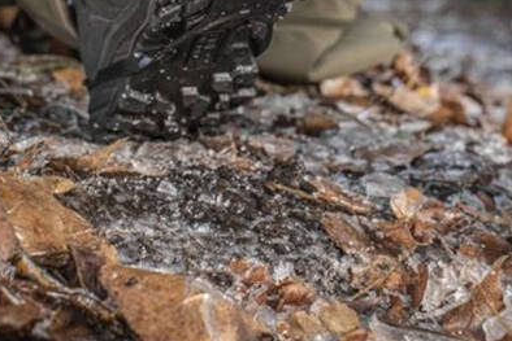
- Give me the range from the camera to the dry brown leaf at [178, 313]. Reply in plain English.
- From where the picture was taken, the dry brown leaf at [178, 313] is about 759 millimetres away.
